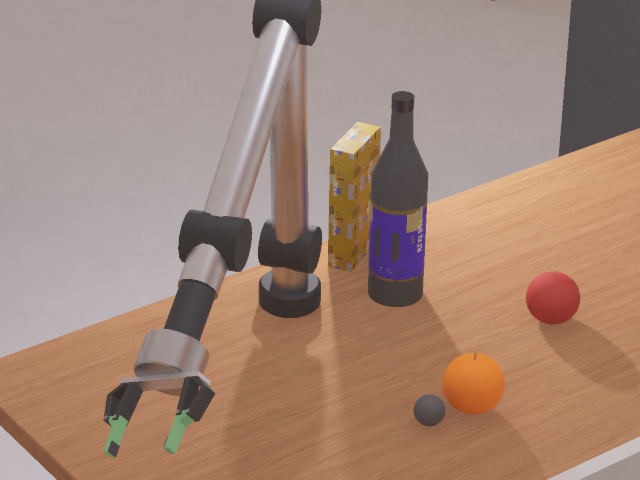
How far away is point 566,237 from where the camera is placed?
3.004 m

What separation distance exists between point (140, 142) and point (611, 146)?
179.9 cm

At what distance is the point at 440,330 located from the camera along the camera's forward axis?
109.56 inches

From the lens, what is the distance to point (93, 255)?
14.355 ft

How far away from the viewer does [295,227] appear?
274.7 centimetres

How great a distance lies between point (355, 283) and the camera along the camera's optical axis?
2884 millimetres

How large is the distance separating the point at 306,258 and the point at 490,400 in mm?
337

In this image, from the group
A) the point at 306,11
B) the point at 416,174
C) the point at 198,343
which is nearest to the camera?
the point at 198,343

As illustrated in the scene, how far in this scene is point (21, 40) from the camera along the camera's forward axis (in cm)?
530.2

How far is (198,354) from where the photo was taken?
2362 millimetres

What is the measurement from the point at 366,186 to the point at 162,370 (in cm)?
62.9

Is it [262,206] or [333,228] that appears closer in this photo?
[333,228]

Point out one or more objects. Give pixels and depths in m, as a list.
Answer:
- ball [429, 410]: 2.566 m

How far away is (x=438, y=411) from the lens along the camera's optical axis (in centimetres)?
256.8

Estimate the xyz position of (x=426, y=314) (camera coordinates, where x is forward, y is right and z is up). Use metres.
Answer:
(2.817, 0.144, -0.101)

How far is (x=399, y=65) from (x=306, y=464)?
2.790 meters

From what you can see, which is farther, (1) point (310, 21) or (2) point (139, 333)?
(2) point (139, 333)

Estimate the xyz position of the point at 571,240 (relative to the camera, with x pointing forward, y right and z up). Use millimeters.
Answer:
(2997, 363, -1)
